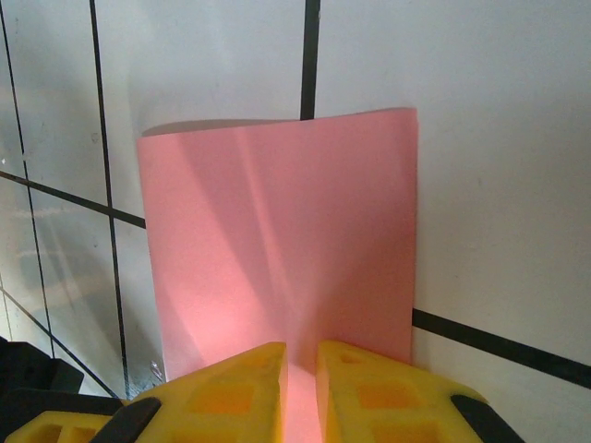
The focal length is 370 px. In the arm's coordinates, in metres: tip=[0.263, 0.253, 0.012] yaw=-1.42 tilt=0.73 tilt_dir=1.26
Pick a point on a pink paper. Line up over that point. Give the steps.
Pink paper: at (282, 223)
Where the gripper would land: (309, 355)
Error right in the picture ≈ -0.006 m
Error up in the picture ≈ 0.034 m
Picture right, in the arm's axes = (cos(yaw), sin(yaw)) = (cos(-1.42), sin(-1.42)) = (0.150, -0.989)
Picture up, in the arm's axes = (-sin(yaw), cos(yaw)) = (0.989, 0.150)
Move = error right × picture right + error up × picture up = -0.006 × (0.150, -0.989) + 0.034 × (0.989, 0.150) = (0.033, 0.011) m
New position = tip + move = (0.263, 0.253) + (0.033, 0.011) = (0.296, 0.264) m
Distance to move = √(0.033² + 0.011²) = 0.035 m
Lined up before moving (within 0.02 m)? 0.035 ≥ 0.02, so no
